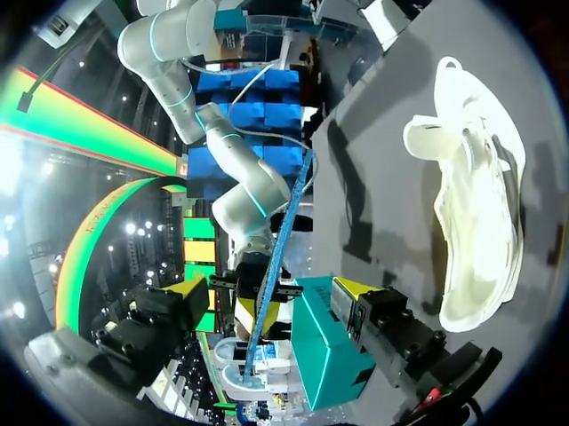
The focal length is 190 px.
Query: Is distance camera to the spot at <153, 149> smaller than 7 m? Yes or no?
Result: Yes.
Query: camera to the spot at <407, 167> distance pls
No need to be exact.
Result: Roughly 0.3 m.
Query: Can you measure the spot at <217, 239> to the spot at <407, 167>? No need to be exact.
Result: Roughly 6.6 m.
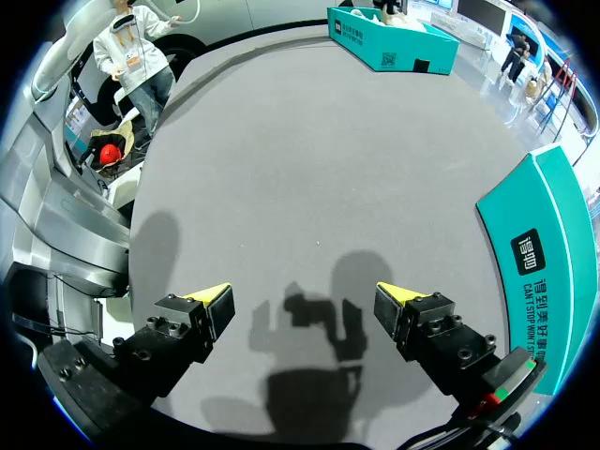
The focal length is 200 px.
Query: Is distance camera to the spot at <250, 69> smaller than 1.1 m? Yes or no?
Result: Yes.
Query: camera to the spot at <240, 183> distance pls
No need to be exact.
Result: Roughly 0.3 m.
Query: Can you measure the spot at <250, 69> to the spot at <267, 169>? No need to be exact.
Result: Roughly 0.4 m.
